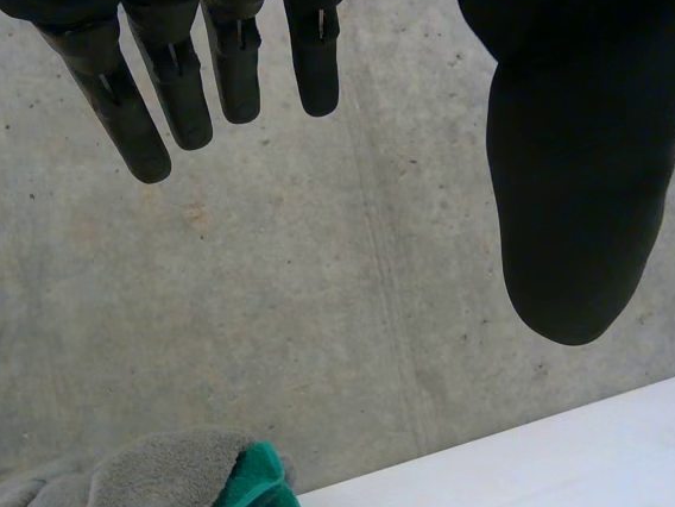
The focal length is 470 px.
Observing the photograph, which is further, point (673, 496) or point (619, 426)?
point (619, 426)

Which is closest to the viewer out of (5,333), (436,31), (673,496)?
(673,496)

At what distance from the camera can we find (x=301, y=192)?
26.18 inches

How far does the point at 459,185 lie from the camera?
2.357 feet

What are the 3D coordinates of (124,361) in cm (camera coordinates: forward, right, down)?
(59.9, -28.0, 14.2)

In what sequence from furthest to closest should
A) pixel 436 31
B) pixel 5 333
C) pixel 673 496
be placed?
1. pixel 436 31
2. pixel 5 333
3. pixel 673 496

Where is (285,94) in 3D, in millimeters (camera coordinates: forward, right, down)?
(669, -74, -226)

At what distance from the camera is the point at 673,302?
78.9 centimetres

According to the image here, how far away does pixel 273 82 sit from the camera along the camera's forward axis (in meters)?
0.666

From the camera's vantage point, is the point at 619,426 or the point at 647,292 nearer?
the point at 619,426

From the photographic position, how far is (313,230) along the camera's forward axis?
2.181 feet

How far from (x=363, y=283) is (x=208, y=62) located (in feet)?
1.241

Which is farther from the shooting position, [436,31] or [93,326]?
[436,31]

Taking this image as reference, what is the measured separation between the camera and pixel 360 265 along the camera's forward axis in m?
0.677

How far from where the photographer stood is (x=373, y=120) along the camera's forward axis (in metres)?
0.695

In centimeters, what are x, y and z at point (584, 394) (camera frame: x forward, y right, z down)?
(74.2, 39.1, 22.4)

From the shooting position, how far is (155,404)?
1.981 feet

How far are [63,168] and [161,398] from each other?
32.8 cm

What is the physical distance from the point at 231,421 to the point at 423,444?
0.281m

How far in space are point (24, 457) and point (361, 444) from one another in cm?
44.1

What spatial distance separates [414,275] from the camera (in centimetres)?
69.4

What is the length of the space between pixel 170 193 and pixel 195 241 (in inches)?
2.85

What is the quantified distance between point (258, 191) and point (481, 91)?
0.384 meters
